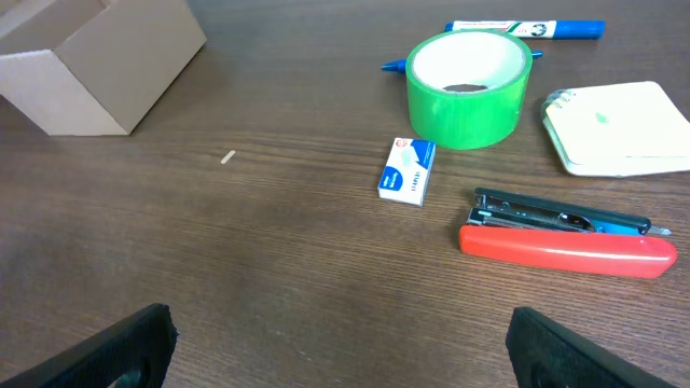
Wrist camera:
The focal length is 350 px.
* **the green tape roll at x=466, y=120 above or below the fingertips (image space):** above
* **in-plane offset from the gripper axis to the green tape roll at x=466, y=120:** right 8.9 cm; up 1.4 cm
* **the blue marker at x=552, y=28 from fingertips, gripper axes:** right 19.6 cm; up 7.7 cm; forward 29.0 cm
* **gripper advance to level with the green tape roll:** 18.0 cm
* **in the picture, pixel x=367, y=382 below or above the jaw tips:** below
